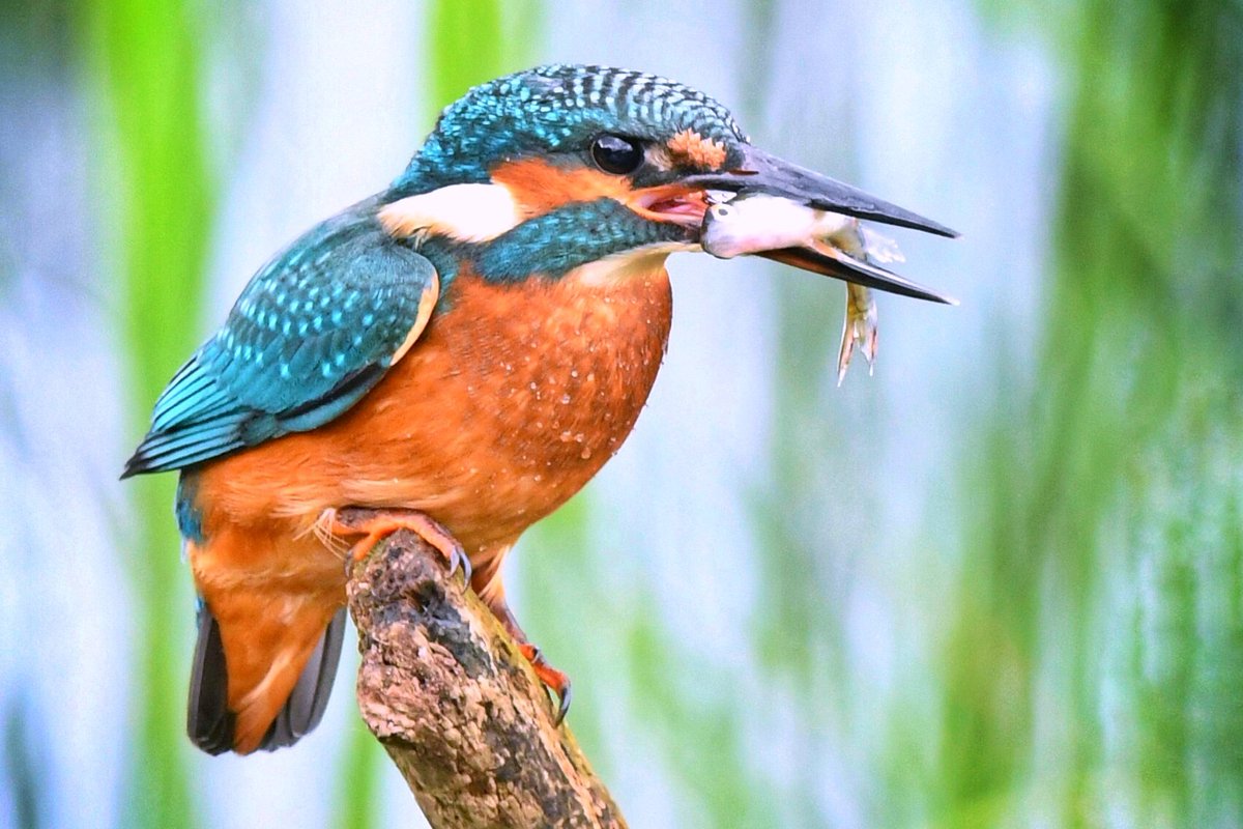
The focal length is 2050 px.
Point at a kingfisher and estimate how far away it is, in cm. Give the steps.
Location: (445, 363)
Edges: (191, 680), (713, 102)
Apparent size = sqrt((713 - 191)**2 + (680 - 102)**2) = 779 px
Real size ~ 12.6 cm
Depth = focal length * real size / apparent size = 2050 * 12.6 / 779 = 33.2 cm
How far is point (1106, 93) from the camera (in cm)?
44.8
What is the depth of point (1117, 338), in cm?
44.7
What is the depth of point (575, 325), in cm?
32.8
